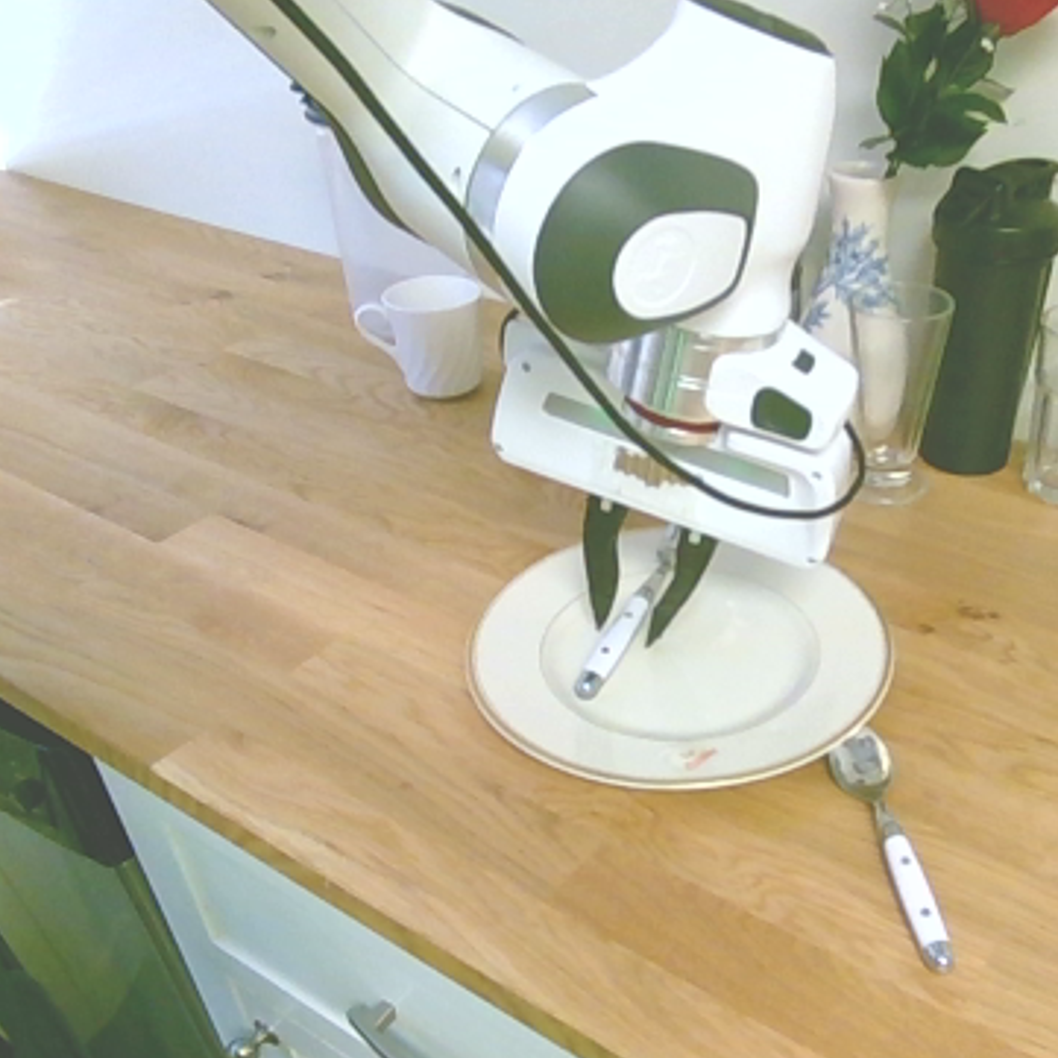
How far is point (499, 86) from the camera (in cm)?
46.0
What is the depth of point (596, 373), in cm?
59.9
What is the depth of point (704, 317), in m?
0.54
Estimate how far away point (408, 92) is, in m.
0.48
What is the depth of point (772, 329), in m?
0.56
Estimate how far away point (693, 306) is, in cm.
48.7
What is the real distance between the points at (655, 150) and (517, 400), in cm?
20.6
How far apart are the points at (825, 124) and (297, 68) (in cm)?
21.8
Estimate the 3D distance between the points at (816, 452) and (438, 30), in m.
0.25
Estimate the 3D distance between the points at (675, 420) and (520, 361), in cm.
9.3
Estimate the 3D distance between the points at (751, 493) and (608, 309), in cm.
16.8
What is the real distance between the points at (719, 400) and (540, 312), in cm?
11.8
